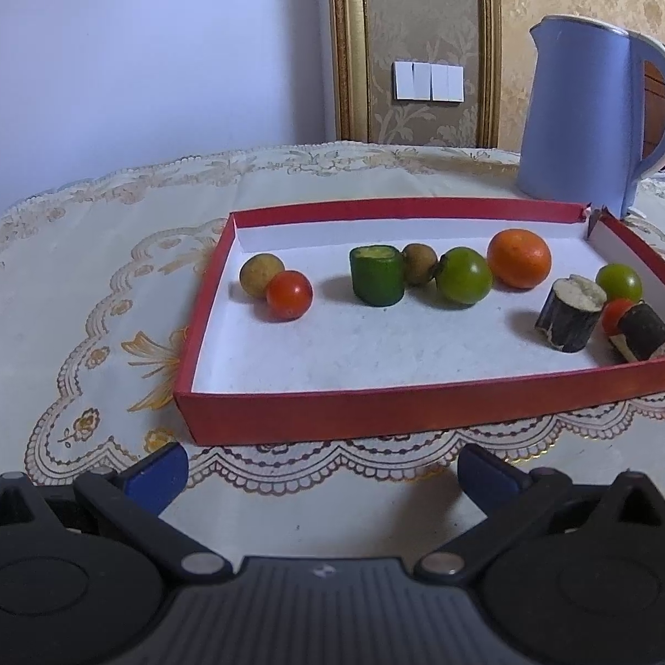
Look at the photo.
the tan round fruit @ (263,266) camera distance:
0.237 m
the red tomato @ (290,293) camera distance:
0.223 m
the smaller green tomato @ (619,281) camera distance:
0.210 m
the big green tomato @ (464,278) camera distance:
0.221 m
